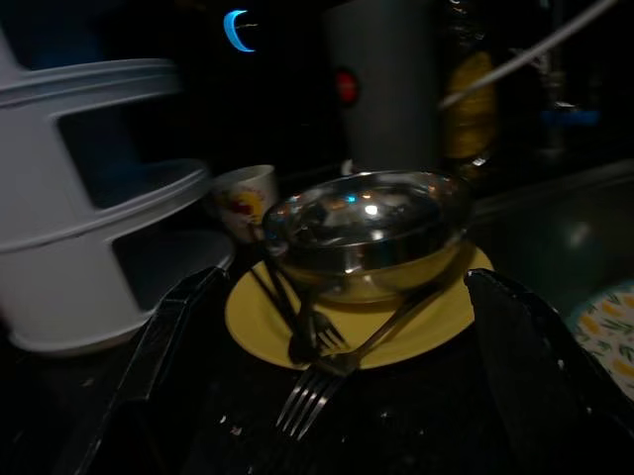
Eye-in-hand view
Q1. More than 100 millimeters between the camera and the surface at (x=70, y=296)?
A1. yes

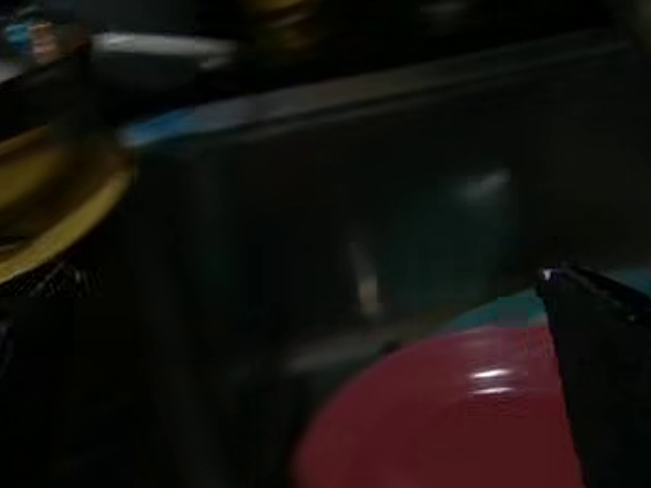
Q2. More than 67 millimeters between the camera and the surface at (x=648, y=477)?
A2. yes

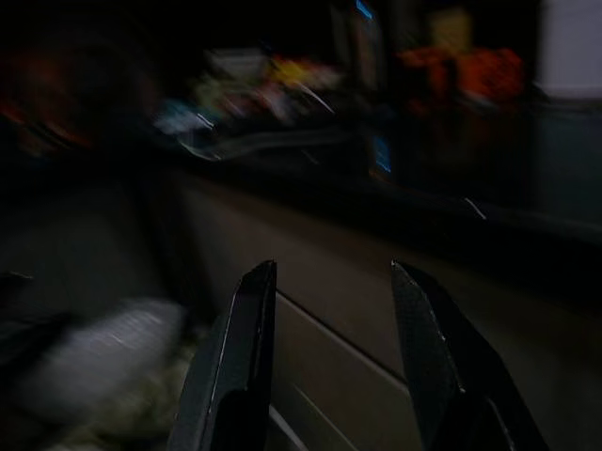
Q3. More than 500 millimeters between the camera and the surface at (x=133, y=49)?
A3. yes

